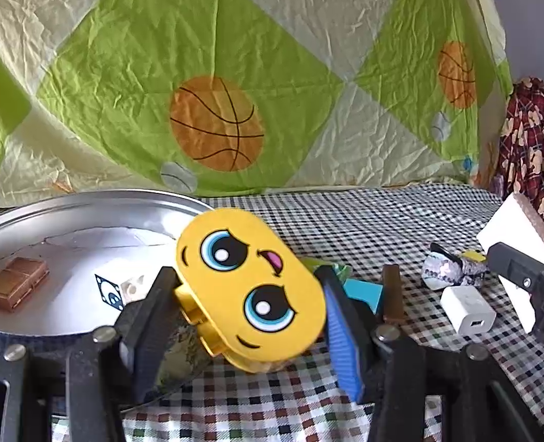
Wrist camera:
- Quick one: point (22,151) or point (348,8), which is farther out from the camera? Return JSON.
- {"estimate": "point (348,8)"}
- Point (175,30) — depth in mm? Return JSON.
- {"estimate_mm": 409}
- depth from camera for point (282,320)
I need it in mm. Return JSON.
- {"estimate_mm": 99}
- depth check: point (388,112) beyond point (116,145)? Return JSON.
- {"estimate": true}
